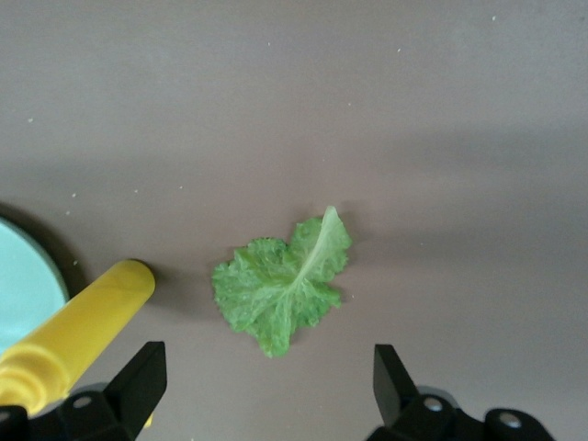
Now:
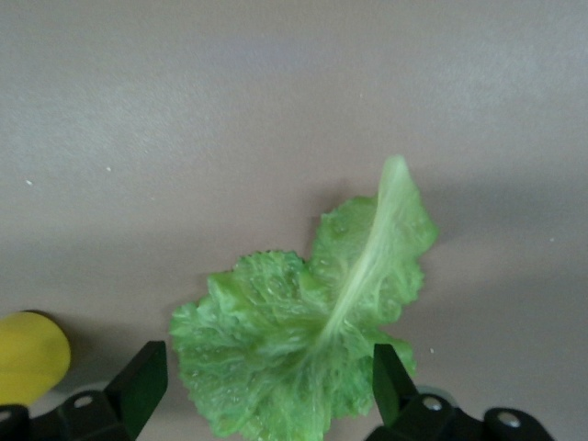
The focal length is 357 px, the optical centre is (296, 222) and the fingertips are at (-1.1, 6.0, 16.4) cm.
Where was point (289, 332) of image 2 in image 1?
[275, 281]
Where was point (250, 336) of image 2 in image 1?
[255, 282]
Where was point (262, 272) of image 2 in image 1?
[263, 249]
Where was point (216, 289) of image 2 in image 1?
[238, 257]
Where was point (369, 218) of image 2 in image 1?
[318, 231]
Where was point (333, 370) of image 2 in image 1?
[298, 302]
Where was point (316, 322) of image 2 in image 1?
[290, 277]
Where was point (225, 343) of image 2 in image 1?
[241, 284]
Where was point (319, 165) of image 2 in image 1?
[298, 195]
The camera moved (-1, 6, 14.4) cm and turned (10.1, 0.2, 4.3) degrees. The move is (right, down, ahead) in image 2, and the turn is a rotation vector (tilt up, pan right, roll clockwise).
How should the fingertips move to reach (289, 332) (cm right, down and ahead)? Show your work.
Match in image 1: (275, 281)
Lens distortion: small
Corrected for the turn = (275, 281) rotated by (-10.1, -0.2, -4.3) degrees = (280, 350)
Disparity in y = 350 - 332 = 18 px
Pixels from centre = 350 - 222 = 128 px
Depth = (focal length * move down - pixels from centre * move ahead) / disparity = (357 * 6 - 128 * 14.4) / 18 = (2142 - 1843.2) / 18 = 298.8 / 18 = 16.6 cm
Right of the camera = (x - centre x) * depth / focal length = (289 - 296) * 16.6 / 357 = -0.3 cm
Down from the camera = (y - centre y) * depth / focal length = (332 - 222) * 16.6 / 357 = 5.1 cm
From the fingertips = (right, down, depth) - fingertips = (-0.3, 5.1, 16.6) - (-1.1, 6.0, 16.4) = (0.8, -0.9, 0.2) cm
If I closed now, would that point be between the fingertips? yes
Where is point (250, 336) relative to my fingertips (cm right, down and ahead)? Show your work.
Match in image 1: (255, 282)
Lens distortion: small, but the point shifts too little to triangulate reliably
Depth by eye: about 17.1 cm
Right of the camera = (x - centre x) * depth / focal length = (250 - 296) * 17.1 / 357 = -2.2 cm
Down from the camera = (y - centre y) * depth / focal length = (336 - 222) * 17.1 / 357 = 5.5 cm
From the fingertips = (right, down, depth) - fingertips = (-2.2, 5.5, 17.1) - (-1.1, 6.0, 16.4) = (-1.1, -0.5, 0.7) cm
If I closed now, would that point be between the fingertips? maybe
